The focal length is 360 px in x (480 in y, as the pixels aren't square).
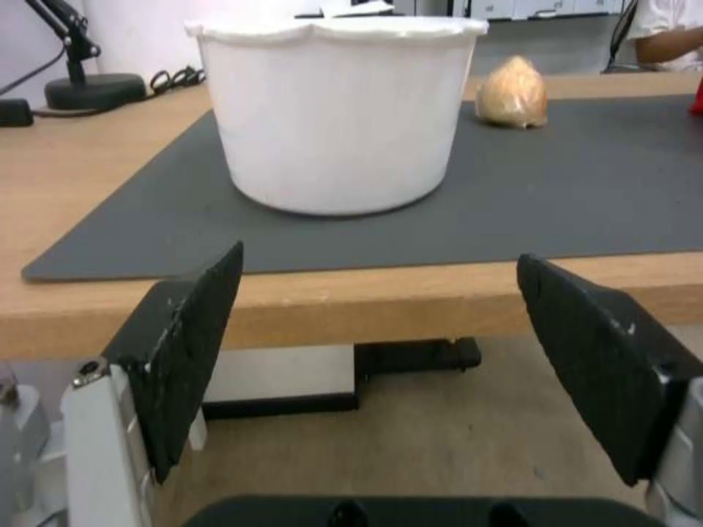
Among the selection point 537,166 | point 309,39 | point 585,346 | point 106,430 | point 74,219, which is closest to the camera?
point 106,430

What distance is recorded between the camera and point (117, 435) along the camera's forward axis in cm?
6.3

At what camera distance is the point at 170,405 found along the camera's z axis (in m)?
0.083

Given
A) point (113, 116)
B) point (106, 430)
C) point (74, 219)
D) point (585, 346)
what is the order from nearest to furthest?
1. point (106, 430)
2. point (585, 346)
3. point (74, 219)
4. point (113, 116)

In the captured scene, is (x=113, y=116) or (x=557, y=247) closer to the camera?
(x=557, y=247)

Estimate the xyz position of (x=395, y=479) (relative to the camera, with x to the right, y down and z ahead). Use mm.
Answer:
(121, 428, 938)

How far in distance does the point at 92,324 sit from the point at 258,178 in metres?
0.116

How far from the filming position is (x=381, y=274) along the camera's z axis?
0.202 meters

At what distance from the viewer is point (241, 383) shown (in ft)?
3.469

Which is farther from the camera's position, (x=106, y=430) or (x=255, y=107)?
(x=255, y=107)

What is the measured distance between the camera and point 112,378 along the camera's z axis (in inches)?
2.87

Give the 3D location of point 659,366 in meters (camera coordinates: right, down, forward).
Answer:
(0.062, 0.015, 0.071)

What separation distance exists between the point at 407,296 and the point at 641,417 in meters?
0.121

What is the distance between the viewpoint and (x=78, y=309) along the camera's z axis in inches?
7.22

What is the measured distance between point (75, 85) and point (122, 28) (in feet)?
0.670

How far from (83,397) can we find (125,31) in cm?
83.9

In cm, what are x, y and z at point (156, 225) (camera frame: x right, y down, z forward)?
(-13.3, -2.0, 24.3)

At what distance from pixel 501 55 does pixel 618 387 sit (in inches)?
127.41

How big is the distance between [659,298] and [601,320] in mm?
160

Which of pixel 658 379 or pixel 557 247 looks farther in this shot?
pixel 557 247

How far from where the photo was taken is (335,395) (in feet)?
3.575

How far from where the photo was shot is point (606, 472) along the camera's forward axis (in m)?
0.943

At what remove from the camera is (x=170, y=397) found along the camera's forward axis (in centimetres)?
8.2
